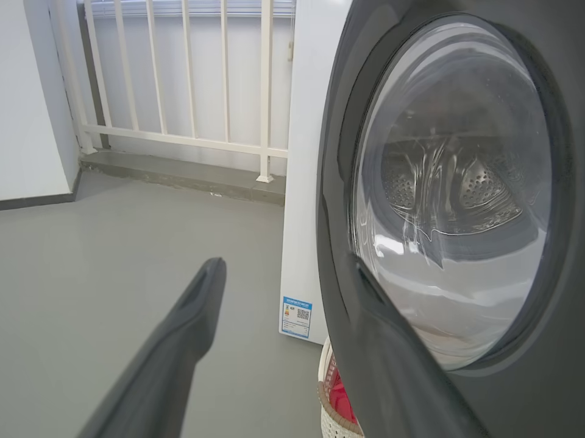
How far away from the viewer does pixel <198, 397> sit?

Approx. 21.6 inches

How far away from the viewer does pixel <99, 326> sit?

Approx. 26.9 inches

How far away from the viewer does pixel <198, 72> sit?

Approx. 46.8 inches

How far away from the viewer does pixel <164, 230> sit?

Approx. 41.7 inches

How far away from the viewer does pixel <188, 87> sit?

Approx. 48.3 inches

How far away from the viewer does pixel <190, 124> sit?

Approx. 51.5 inches

